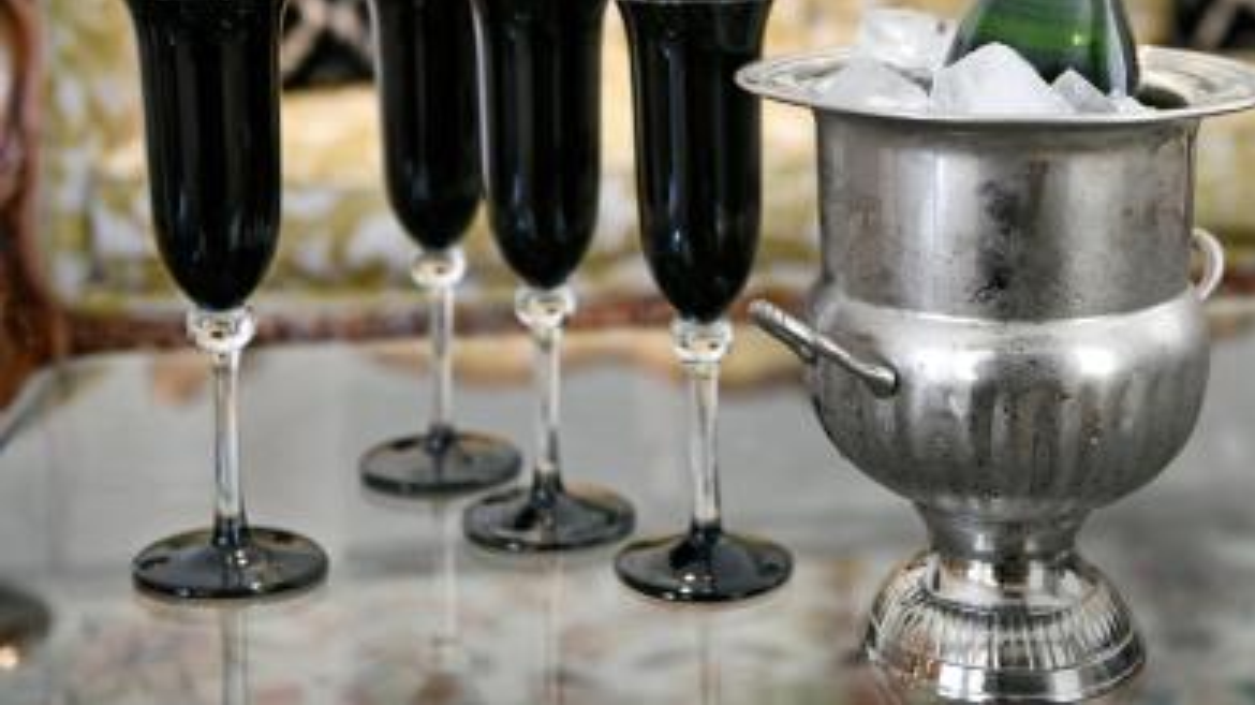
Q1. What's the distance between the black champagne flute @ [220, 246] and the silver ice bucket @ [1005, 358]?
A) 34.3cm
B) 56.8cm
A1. A) 34.3cm

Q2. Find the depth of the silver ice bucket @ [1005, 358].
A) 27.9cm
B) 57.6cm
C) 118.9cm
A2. C) 118.9cm

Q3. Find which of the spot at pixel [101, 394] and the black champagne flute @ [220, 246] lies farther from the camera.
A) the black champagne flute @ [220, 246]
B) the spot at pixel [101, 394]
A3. B) the spot at pixel [101, 394]

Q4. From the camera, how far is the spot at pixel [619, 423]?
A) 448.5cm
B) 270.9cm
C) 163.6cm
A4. C) 163.6cm

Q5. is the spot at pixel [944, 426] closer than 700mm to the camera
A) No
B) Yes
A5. A) No

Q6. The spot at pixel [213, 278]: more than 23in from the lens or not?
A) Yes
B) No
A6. A) Yes

